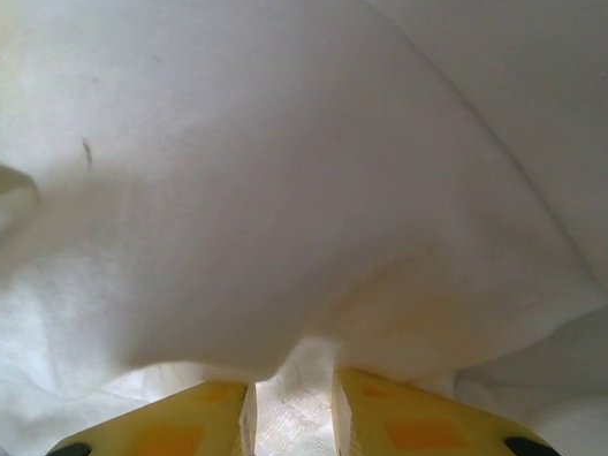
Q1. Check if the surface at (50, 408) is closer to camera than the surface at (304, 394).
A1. No.

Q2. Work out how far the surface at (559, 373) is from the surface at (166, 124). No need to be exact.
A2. About 8 cm.

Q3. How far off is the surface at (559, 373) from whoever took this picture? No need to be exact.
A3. About 8 cm.

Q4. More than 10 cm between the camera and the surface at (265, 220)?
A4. No.

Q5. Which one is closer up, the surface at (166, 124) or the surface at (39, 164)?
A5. The surface at (166, 124).

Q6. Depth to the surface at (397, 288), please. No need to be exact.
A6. About 8 cm.

